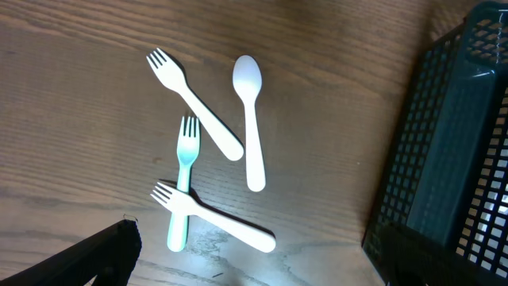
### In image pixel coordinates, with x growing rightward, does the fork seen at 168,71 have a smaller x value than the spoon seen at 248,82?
Yes.

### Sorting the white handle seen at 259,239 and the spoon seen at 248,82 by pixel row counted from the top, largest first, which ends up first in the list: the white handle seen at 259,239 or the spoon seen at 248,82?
The white handle.

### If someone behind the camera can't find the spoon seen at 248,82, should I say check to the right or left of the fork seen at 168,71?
Right.

